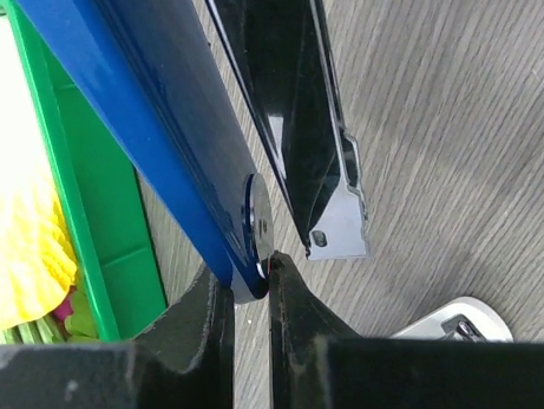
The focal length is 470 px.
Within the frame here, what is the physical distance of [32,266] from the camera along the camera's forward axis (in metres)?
0.284

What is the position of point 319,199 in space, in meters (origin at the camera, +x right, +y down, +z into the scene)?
(0.011, -0.001, 0.112)

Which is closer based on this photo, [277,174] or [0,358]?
[0,358]

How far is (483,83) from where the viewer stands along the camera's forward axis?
0.161 m

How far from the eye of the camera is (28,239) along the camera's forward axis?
289mm

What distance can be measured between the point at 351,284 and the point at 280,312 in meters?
0.145

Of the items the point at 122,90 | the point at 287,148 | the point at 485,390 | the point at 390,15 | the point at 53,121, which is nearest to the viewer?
the point at 485,390

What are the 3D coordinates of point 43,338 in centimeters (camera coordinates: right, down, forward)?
(-16.7, 9.7, 33.1)

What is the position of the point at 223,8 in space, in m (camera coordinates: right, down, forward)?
(-0.008, -0.031, 0.073)

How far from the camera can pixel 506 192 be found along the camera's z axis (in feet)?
0.549

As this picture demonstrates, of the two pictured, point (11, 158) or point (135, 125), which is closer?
point (135, 125)

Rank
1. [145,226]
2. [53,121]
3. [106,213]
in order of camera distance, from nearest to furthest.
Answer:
[53,121] → [106,213] → [145,226]

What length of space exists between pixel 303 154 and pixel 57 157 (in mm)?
232

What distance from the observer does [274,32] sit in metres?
0.076

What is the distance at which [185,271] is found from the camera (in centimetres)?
34.0

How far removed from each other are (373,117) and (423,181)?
33 millimetres

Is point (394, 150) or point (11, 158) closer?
point (394, 150)

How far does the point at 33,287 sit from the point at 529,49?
0.285m

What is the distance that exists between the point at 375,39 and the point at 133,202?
8.71 inches

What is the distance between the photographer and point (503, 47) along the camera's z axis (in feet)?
0.503

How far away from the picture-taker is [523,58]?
15.1cm

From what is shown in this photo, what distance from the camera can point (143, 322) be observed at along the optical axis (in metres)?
0.353
